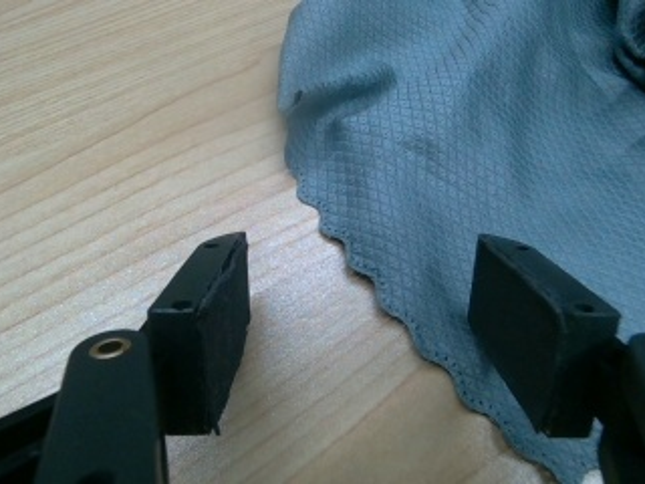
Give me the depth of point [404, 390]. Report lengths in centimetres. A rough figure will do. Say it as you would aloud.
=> ten centimetres
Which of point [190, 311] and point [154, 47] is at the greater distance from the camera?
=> point [154, 47]
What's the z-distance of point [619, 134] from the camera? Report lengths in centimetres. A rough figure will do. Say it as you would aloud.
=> fourteen centimetres
